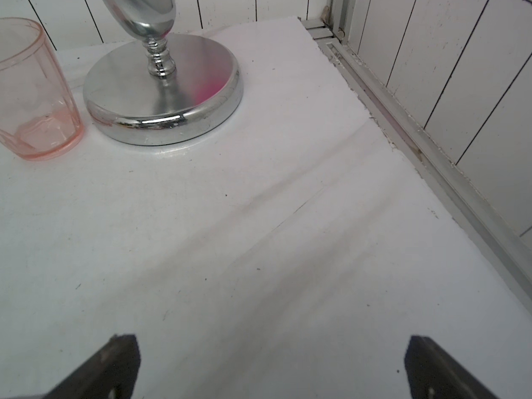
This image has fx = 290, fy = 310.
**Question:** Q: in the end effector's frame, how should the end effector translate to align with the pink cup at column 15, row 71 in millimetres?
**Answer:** 180 mm to the left / 68 mm up

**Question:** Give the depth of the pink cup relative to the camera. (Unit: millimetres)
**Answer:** 196 mm

